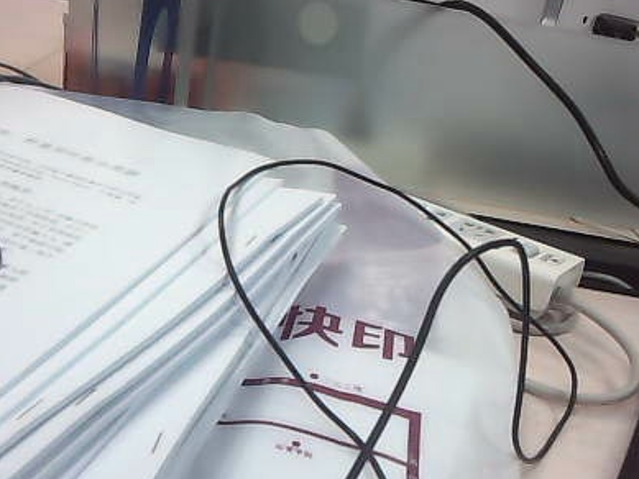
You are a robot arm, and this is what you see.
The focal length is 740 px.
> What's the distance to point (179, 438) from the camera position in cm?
25.5 centimeters
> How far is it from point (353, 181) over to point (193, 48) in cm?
18.7 centimeters
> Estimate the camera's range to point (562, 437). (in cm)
40.0 centimeters
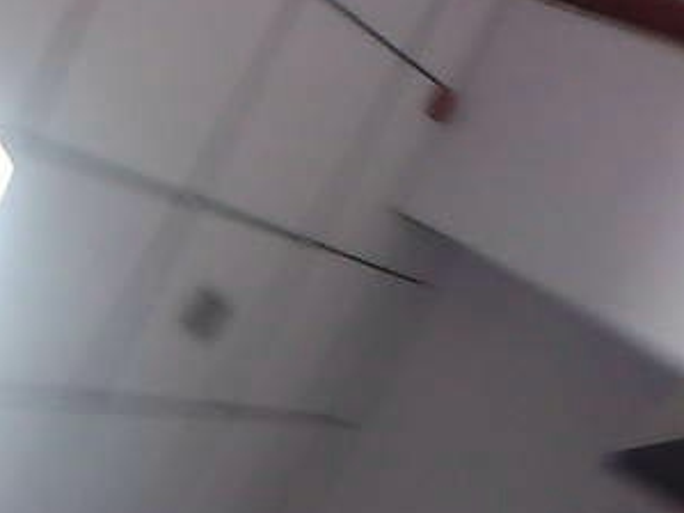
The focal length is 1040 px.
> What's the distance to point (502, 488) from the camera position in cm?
344.7 centimeters
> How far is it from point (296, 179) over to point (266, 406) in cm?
80.5 centimeters
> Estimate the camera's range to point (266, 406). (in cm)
321.2 centimeters
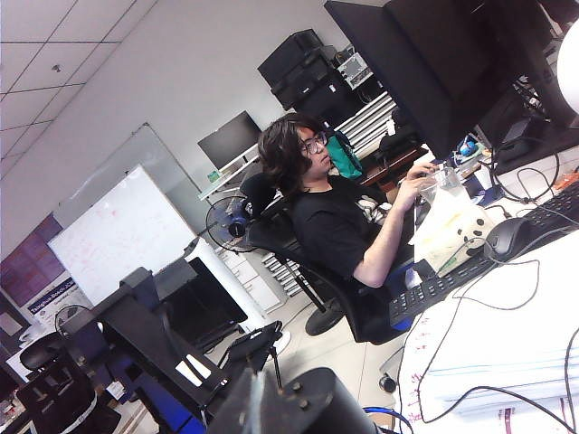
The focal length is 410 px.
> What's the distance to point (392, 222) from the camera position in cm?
132.4 centimeters
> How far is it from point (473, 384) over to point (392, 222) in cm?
87.5 centimeters
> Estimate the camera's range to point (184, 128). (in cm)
366.6 centimeters
